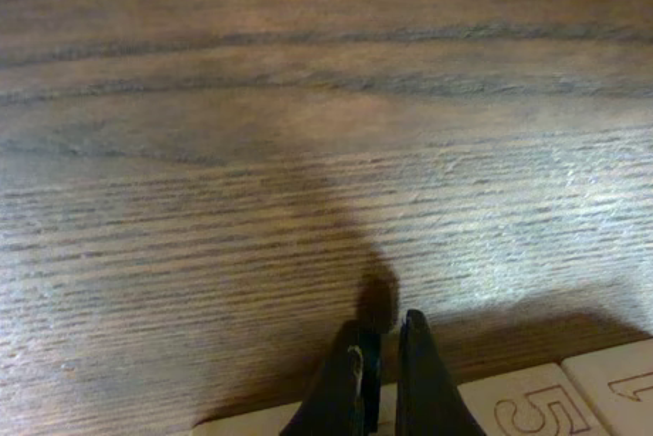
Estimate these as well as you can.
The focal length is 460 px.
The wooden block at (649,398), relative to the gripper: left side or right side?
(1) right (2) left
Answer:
(1) right
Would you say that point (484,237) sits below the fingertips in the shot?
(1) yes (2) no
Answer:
(2) no
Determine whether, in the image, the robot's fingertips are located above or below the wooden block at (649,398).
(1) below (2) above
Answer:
(2) above
